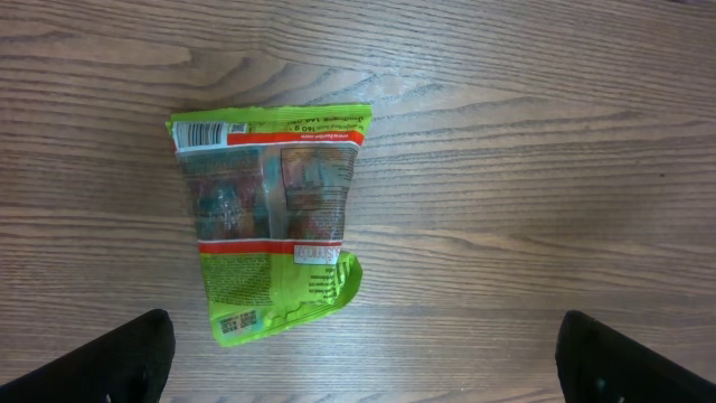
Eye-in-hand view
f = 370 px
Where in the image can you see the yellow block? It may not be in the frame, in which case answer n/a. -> n/a
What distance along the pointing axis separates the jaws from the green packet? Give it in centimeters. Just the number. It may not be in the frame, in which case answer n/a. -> 14.9
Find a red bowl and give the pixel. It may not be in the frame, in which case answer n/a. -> n/a
